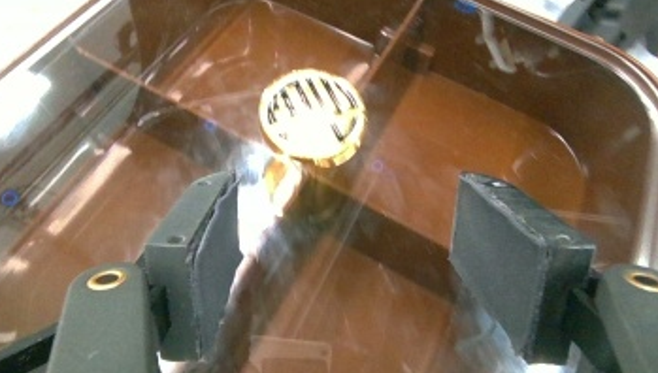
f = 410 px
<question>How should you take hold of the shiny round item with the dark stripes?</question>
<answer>Gently, by its sides</answer>
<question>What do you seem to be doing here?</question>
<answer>Reaching for a small object</answer>
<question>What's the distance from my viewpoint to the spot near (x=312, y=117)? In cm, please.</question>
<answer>12.5 cm</answer>
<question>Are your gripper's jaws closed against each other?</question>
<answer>No, there is a wide gap between them.</answer>
